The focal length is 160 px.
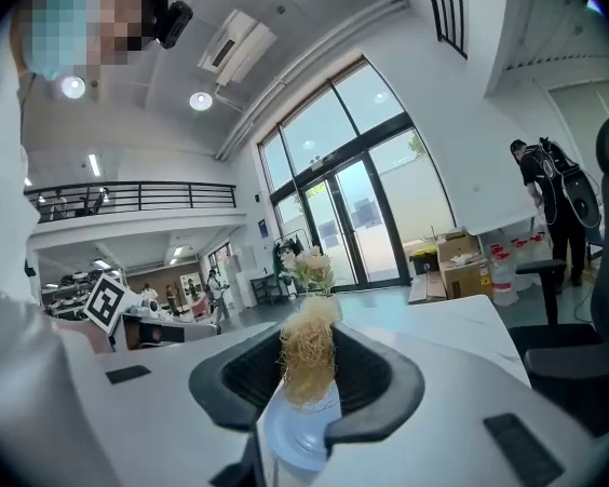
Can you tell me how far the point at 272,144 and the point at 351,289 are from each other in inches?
158.69

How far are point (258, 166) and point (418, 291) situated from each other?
169.69 inches

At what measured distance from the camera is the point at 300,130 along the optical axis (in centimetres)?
329.7

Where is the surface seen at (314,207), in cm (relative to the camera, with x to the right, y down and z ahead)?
(21.1, -74.2, 333.1)

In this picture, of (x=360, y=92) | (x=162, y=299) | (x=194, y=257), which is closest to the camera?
(x=360, y=92)

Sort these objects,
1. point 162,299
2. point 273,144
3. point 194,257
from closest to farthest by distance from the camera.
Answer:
1. point 273,144
2. point 162,299
3. point 194,257

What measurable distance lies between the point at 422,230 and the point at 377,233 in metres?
0.73

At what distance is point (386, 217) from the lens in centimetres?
246.1

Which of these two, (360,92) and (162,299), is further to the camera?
(162,299)

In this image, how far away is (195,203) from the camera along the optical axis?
12.183ft

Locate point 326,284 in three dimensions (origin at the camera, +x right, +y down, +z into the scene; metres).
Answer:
(0.077, 0.145, 0.562)

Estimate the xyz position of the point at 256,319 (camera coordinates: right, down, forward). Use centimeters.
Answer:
(-100.3, 157.5, 316.2)

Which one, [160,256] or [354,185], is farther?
[160,256]

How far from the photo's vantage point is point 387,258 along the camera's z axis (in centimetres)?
255.1

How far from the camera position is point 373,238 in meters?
2.66

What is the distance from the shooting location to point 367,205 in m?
2.65

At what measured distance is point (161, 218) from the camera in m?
2.90

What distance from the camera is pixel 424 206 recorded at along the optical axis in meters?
2.09

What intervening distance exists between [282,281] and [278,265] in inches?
22.21

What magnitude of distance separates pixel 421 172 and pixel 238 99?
15.637 ft

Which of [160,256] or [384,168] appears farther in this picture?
[160,256]

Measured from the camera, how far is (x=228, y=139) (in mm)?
3853

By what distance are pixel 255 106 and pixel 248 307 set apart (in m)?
5.14
